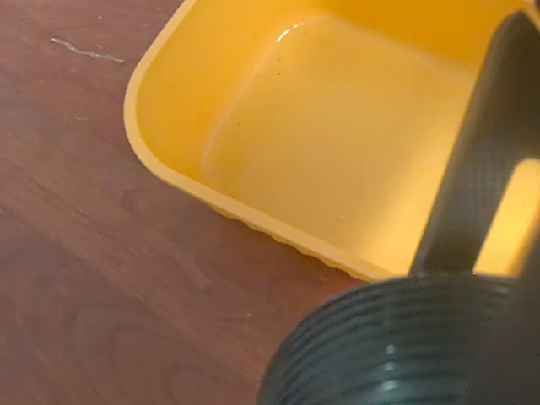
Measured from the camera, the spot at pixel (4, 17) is 45 cm away.
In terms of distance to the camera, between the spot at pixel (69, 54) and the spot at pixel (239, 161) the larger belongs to the spot at pixel (69, 54).
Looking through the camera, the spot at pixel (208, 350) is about 32 cm away.
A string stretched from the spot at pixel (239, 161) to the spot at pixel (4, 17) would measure 20 cm.
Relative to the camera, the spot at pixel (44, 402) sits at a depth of 33 cm.
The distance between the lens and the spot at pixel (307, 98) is 36 cm.
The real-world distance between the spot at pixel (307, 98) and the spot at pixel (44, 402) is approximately 20 cm.
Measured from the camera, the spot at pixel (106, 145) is 39 cm away.
